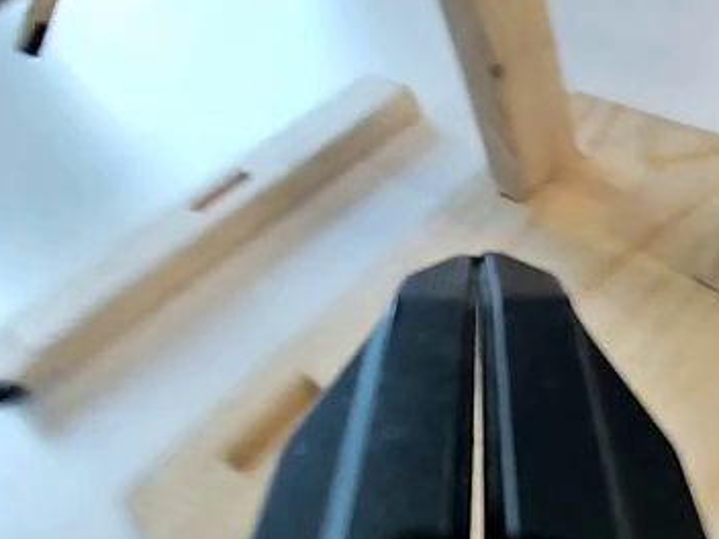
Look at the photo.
In this picture, how far from the camera is pixel (x=521, y=33)?
A: 42 centimetres B: 162 centimetres C: 21 centimetres D: 82 centimetres
C

how much further back is pixel (x=613, y=133) compared to pixel (x=407, y=313)
A: 38 centimetres B: 18 centimetres C: 83 centimetres D: 180 centimetres
B

At what distance from the camera does pixel (x=640, y=197) appear?
A: 10 centimetres B: 5 centimetres C: 22 centimetres
C

Can you tell how far pixel (x=642, y=137) is from the camera?
A: 24 centimetres B: 11 centimetres
A

camera to pixel (x=536, y=96) distance pls
A: 35 centimetres B: 56 centimetres C: 22 centimetres
C

Compute the depth of pixel (x=517, y=229) in camera coordinates.
A: 50 centimetres B: 24 centimetres C: 11 centimetres
B

